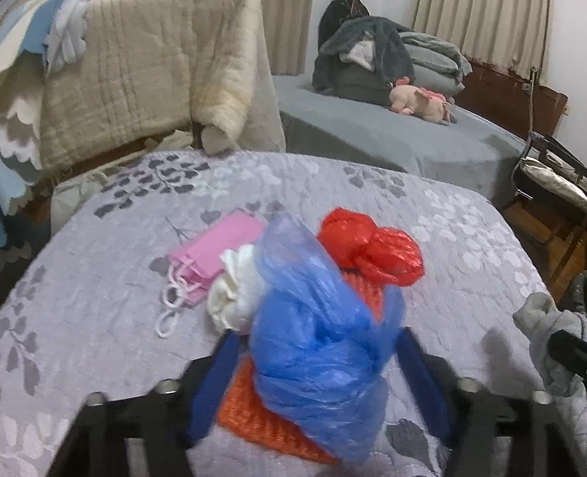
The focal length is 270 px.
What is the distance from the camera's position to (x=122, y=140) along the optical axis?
35.7cm

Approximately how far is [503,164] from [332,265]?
130.7cm

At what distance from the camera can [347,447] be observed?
0.088 metres

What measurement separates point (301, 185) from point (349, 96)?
123.3 cm

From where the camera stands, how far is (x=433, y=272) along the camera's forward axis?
220 millimetres

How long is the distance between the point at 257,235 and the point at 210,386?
148 millimetres

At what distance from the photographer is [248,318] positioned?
136 mm

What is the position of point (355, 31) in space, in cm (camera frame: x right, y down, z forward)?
(28.4, -107.1, 106.7)

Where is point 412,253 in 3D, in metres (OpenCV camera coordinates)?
(0.086, 0.010, 0.184)

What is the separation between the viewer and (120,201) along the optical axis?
0.278 meters

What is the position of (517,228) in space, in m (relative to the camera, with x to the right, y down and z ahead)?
(1.366, -0.093, 1.252)

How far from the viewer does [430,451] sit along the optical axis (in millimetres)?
103

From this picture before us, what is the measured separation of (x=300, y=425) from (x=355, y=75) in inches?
58.37

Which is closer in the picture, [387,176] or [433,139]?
[387,176]

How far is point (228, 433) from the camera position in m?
0.114

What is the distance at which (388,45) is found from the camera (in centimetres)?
106.5

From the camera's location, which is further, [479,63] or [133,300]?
[479,63]

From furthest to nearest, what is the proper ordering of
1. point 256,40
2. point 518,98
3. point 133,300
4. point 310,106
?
point 518,98 > point 310,106 > point 256,40 > point 133,300

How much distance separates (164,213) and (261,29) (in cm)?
37.1

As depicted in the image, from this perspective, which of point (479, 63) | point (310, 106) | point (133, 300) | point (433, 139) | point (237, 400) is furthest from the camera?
point (479, 63)

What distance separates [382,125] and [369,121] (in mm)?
46

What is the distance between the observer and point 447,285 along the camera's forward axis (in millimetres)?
207

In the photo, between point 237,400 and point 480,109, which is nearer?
point 237,400
